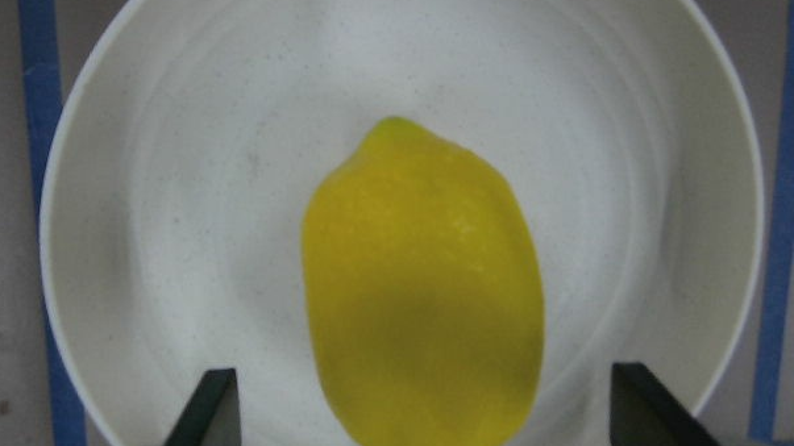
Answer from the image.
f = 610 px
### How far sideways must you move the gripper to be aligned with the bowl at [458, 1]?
My estimate is 0.5 inches to the right.

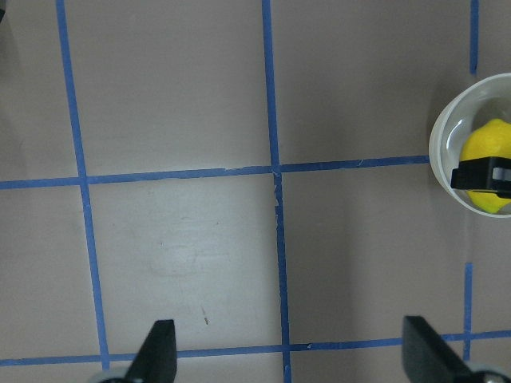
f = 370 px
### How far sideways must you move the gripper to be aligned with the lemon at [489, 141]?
My estimate is 9.1 inches to the right.

